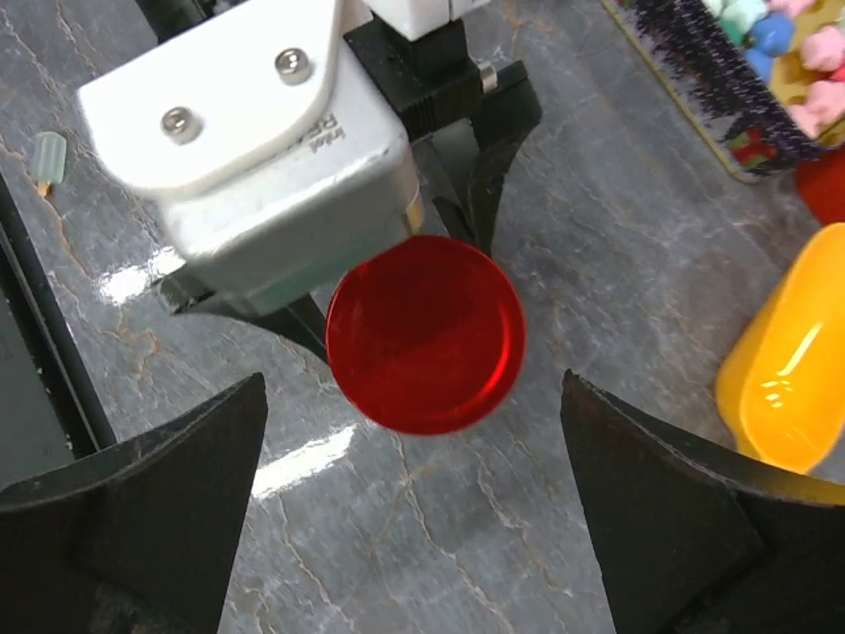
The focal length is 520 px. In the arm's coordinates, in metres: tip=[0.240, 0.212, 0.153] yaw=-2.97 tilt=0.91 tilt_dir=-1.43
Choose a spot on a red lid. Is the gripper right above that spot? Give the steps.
Red lid: at (427, 322)
Where the gripper would land: (412, 387)
Gap right in the image ≈ 0.005 m
Gap up in the image ≈ 0.021 m
Image right, in the arm's axes = (cos(yaw), sin(yaw)) = (cos(-2.97), sin(-2.97)) = (-0.985, -0.171)
Image up, in the arm's axes = (-sin(yaw), cos(yaw)) = (0.171, -0.985)
Move = gap right * image right + gap up * image up = 0.005 * (-0.985, -0.171) + 0.021 * (0.171, -0.985) = (-0.001, -0.022) m
Target = tip + move = (0.240, 0.212) + (-0.001, -0.022) = (0.239, 0.190) m
Distance to move = sqrt((-0.001)^2 + (-0.022)^2) = 0.022 m
Lined up (within 0.02 m)? 0.022 >= 0.02, so no
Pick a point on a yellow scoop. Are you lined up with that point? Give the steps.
Yellow scoop: at (782, 377)
Where the gripper would land: (412, 387)
Gap right in the image ≈ 0.198 m
Gap up in the image ≈ -0.004 m
Image right, in the arm's axes = (cos(yaw), sin(yaw)) = (cos(-2.97), sin(-2.97)) = (-0.985, -0.171)
Image up, in the arm's axes = (-sin(yaw), cos(yaw)) = (0.171, -0.985)
Move = gap right * image right + gap up * image up = 0.198 * (-0.985, -0.171) + (-0.004) * (0.171, -0.985) = (-0.196, -0.030) m
Target = tip + move = (0.240, 0.212) + (-0.196, -0.030) = (0.044, 0.182) m
Distance to move = sqrt((-0.196)^2 + (-0.030)^2) = 0.198 m
Lined up (within 0.02 m)? 0.198 >= 0.02, so no
